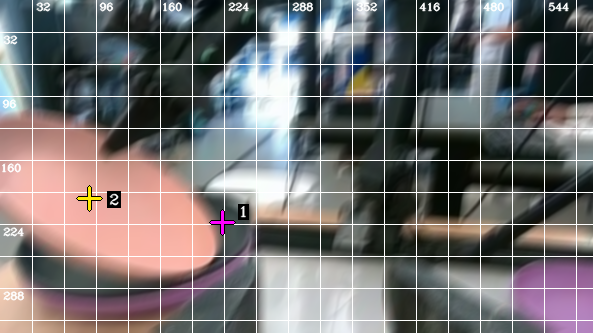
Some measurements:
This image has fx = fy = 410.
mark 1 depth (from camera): 380 millimetres
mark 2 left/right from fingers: left 180 millimetres
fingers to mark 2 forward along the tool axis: 231 millimetres
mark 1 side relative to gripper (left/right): left
